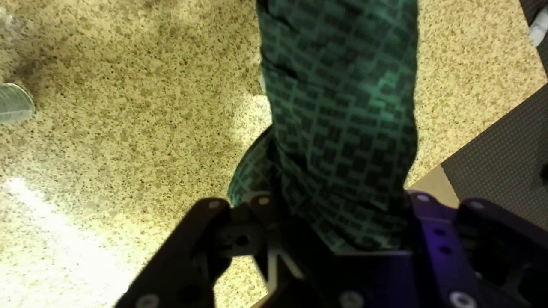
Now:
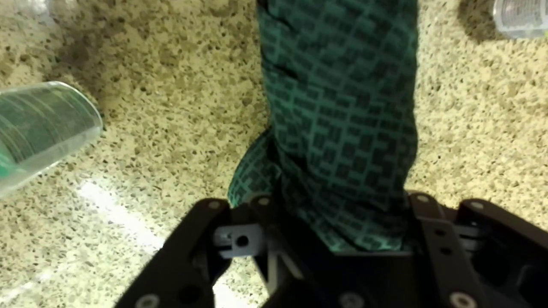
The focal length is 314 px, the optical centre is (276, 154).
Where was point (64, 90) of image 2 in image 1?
[15, 88]
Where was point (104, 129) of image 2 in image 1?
[35, 113]
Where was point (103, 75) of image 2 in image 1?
[39, 84]
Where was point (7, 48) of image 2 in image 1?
out of view
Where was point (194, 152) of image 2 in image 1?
[88, 133]
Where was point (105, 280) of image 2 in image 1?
[19, 206]
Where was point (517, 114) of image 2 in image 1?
hidden
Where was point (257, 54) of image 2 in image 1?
[130, 85]
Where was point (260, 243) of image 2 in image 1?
on the gripper
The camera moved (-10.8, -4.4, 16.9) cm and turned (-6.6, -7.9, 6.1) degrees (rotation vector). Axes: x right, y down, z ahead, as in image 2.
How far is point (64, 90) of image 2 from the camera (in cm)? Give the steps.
In image 1: (15, 88)
Lens distortion: small
Corrected for the turn = (15, 88) rotated by (6.6, 7.9, -6.1) degrees = (69, 82)
Disparity in y = 82 - 90 = -8 px, too small to triangulate
Depth by eye ~ 16.3 cm
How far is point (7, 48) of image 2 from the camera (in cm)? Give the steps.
In image 1: out of view, so can't triangulate
Depth by eye ~ 16.5 cm
